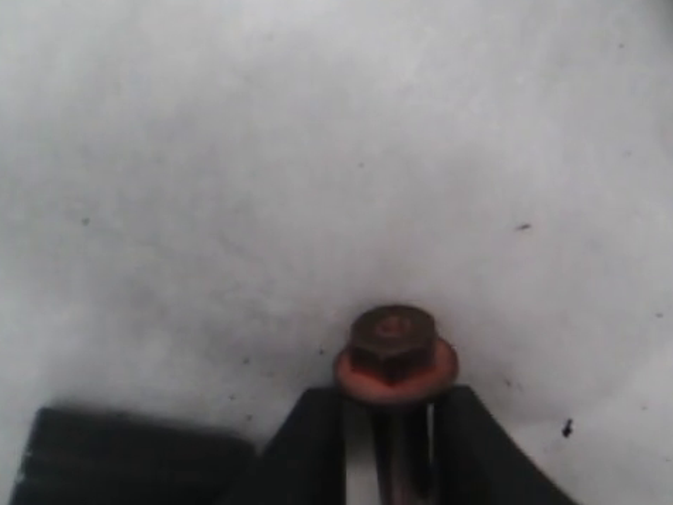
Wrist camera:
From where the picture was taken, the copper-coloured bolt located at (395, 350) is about 4 inches away.
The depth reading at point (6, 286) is 4 inches.
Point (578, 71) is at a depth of 4 inches.
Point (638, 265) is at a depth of 5 inches.
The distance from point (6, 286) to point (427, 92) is 3 inches.
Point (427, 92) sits 4 inches from the camera.
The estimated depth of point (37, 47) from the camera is 4 inches.
